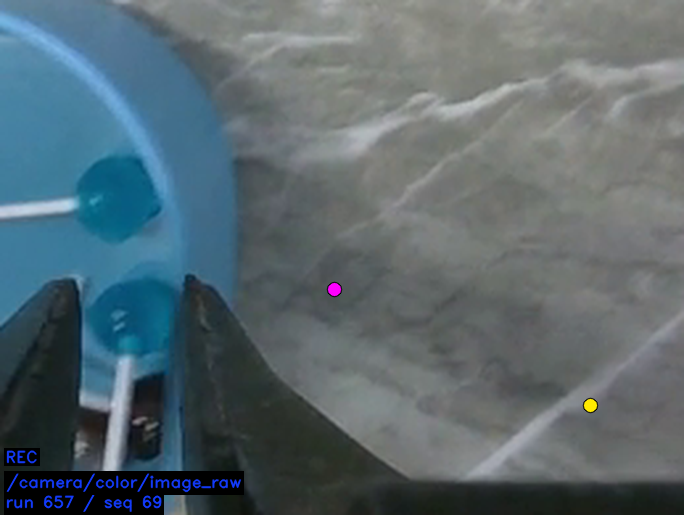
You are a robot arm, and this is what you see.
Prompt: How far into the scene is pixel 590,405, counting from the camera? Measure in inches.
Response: 7.6 inches

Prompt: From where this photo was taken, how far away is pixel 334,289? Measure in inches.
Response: 7.6 inches

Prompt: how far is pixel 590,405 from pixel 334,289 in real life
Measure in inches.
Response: 1.9 inches

